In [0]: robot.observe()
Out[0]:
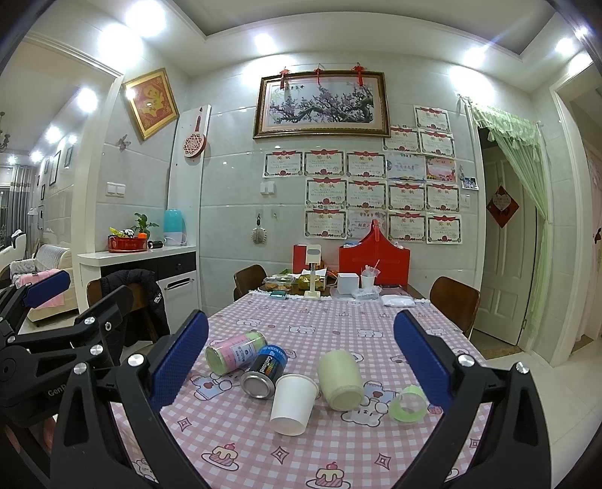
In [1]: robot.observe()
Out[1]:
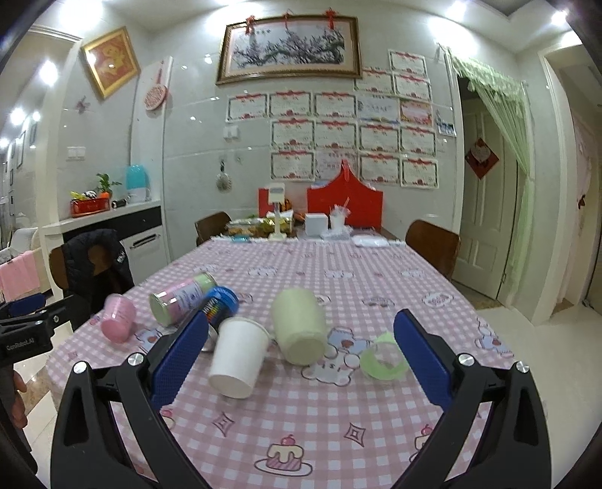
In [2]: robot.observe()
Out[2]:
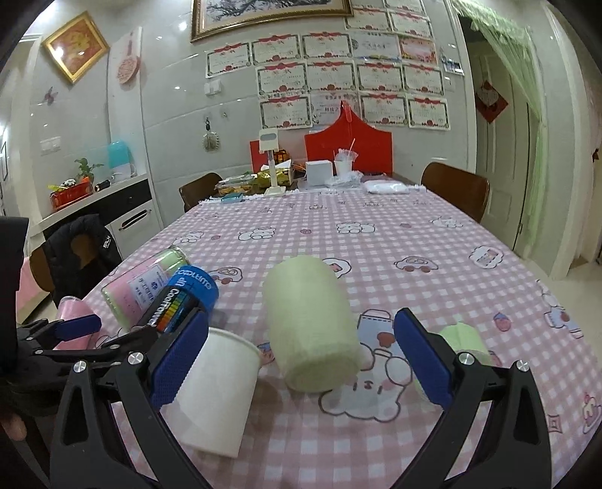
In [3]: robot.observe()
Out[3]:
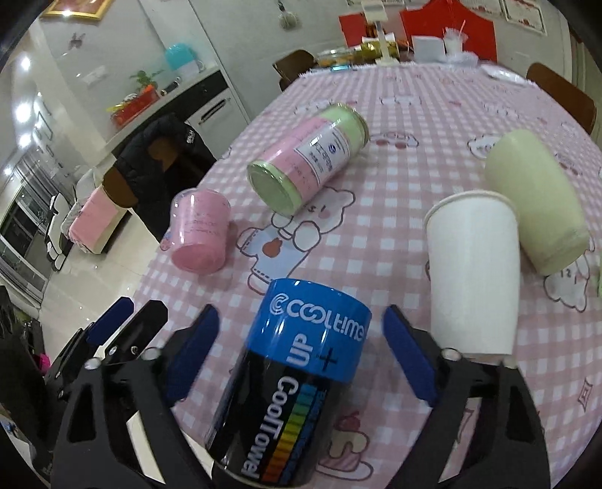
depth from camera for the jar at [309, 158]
around 20cm

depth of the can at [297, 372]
around 9cm

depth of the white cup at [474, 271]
around 9cm

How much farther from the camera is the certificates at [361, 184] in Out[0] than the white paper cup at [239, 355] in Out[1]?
119cm

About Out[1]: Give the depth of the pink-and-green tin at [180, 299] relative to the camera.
around 37cm

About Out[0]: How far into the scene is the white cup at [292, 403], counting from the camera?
around 29cm

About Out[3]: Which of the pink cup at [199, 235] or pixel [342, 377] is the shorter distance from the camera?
pixel [342, 377]

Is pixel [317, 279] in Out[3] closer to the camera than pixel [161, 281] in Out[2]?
yes

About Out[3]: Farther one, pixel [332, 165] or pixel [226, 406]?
pixel [332, 165]

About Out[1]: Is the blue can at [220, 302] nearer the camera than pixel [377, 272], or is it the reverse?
the blue can at [220, 302]

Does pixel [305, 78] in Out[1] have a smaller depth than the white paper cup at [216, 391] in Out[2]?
no

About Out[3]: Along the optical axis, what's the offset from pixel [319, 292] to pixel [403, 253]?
around 7cm

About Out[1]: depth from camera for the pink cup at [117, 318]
around 28cm

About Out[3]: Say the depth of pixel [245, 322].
around 18cm

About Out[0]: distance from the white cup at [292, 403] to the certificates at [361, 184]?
around 137cm

